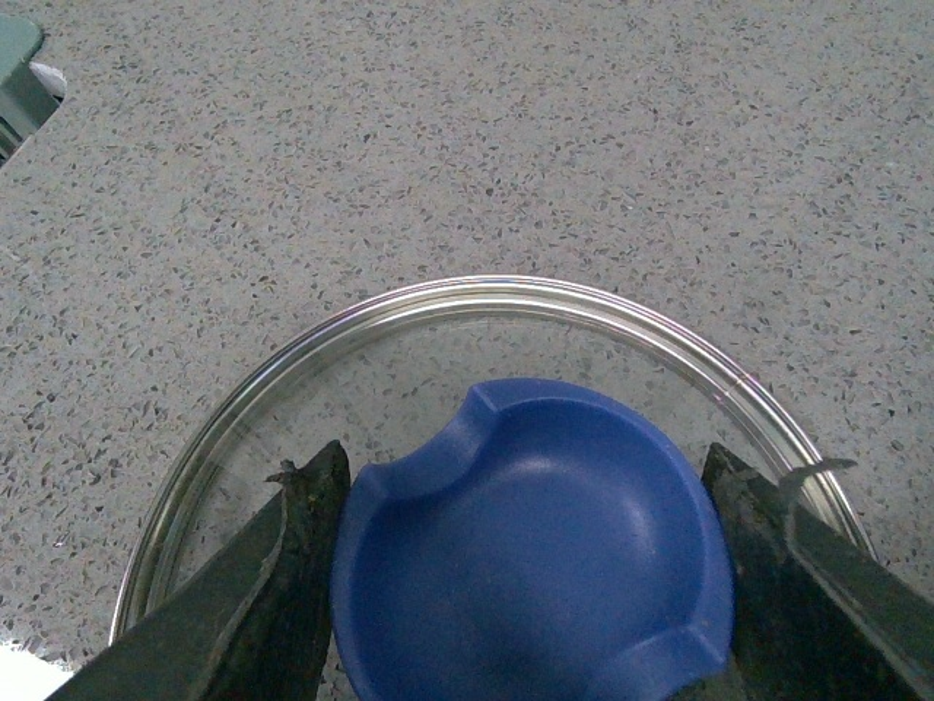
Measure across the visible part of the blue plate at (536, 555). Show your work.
True size ≈ 5.5 cm
Opposite edges: (339, 540), (723, 540)
Size in the image = 723 - 339 = 384 px
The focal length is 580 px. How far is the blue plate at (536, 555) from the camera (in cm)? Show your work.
Distance from the camera = focal length * true size / size in the image = 580 * 5.5 / 384 = 8.3 cm
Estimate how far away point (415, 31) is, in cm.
22.9
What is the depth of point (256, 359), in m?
0.163
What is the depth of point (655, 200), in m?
0.187
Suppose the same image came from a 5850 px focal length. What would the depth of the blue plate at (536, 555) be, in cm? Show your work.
Distance from the camera = focal length * true size / size in the image = 5850 * 5.5 / 384 = 83.8 cm
